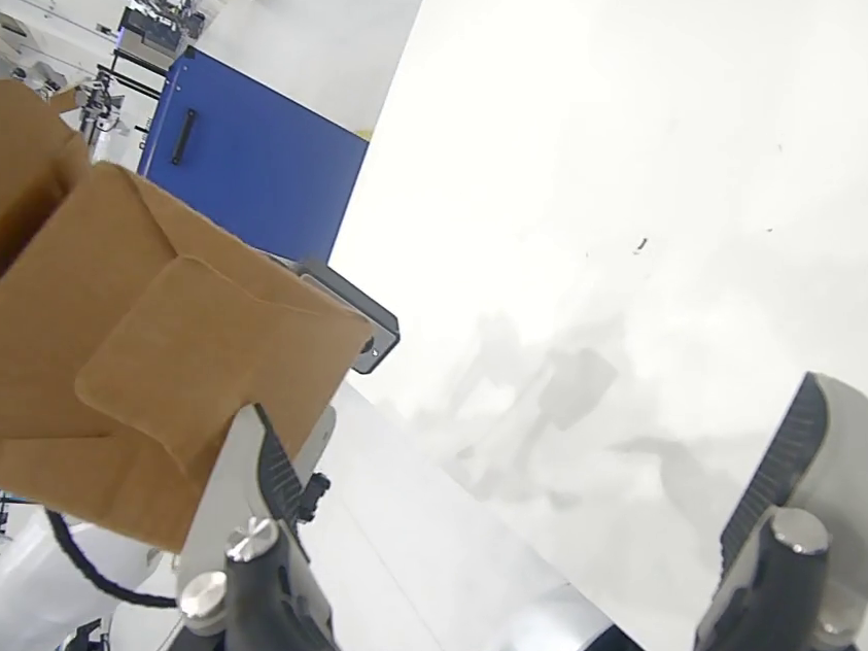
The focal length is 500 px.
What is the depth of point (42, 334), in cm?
10.9
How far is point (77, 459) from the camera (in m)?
0.117
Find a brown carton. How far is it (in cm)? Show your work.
Pixel: (91, 388)
Edges: (40, 500), (213, 225)
Span in pixels = √((213 - 40)² + (500 - 225)²) = 325 px
Actual span ≈ 8.1 cm
Depth = focal length · actual span / span in pixels = 500 · 8.1 / 325 = 12.5 cm
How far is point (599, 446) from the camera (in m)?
0.302
